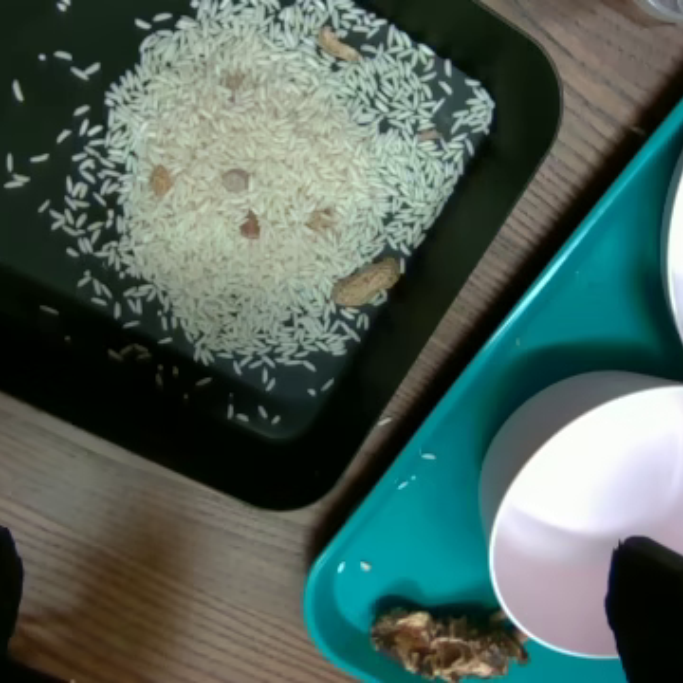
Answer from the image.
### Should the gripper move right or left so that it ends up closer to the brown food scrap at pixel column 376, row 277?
right

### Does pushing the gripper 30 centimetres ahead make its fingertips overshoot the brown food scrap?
Yes

